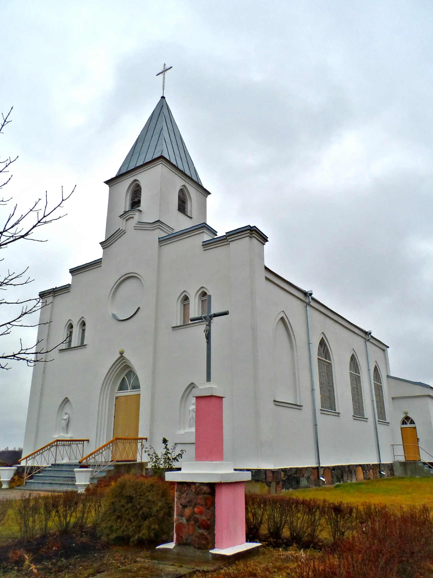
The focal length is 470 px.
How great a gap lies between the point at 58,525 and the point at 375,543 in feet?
16.1

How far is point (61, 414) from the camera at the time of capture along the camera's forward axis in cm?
1926

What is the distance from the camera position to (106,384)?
17.8 meters

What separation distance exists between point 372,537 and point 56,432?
15445 millimetres

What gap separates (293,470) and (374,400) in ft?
36.8

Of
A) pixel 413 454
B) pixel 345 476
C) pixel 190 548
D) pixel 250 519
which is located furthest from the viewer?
pixel 413 454

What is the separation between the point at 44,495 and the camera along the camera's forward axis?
9.08m

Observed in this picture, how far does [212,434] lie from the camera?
7374 millimetres

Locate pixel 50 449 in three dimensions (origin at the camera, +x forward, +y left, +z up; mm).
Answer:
(17983, 6340, -6134)

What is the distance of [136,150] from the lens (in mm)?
21698

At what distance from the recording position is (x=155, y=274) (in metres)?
17.6

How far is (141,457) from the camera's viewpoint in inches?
610

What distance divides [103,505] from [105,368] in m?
10.0

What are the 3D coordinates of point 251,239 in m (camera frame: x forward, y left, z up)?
(15.28, -1.14, 1.60)

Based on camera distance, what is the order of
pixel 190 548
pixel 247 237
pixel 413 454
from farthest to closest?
pixel 413 454, pixel 247 237, pixel 190 548

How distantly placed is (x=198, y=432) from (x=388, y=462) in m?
19.9

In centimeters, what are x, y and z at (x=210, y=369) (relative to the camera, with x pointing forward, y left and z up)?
(793, 11, -135)

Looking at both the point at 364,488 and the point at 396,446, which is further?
the point at 396,446

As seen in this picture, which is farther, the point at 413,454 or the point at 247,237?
the point at 413,454

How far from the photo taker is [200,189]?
21579mm

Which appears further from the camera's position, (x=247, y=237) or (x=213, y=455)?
(x=247, y=237)

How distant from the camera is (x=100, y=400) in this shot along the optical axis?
57.8ft

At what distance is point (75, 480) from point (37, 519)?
24.5 feet
